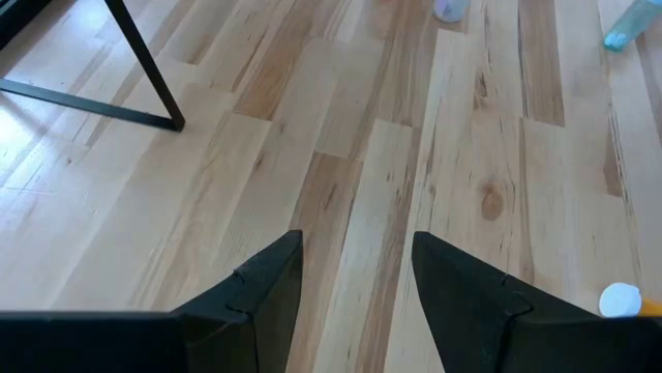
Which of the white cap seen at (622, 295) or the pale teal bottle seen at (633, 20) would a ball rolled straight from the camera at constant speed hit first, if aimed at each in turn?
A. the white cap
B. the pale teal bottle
A. the white cap
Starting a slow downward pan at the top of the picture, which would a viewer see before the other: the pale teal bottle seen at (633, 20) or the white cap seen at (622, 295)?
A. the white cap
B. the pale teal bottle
B. the pale teal bottle
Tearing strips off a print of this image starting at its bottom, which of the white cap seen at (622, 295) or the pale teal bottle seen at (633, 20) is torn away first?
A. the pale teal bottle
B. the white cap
B. the white cap
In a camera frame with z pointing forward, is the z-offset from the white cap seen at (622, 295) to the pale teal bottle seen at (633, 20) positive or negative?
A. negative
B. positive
B. positive
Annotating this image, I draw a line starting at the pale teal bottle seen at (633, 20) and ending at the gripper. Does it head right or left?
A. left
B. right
A. left
